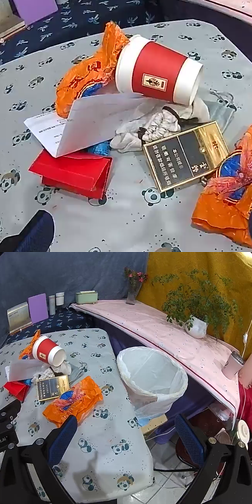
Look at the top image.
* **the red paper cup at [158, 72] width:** 0.061 metres
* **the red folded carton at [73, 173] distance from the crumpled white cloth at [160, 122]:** 0.114 metres
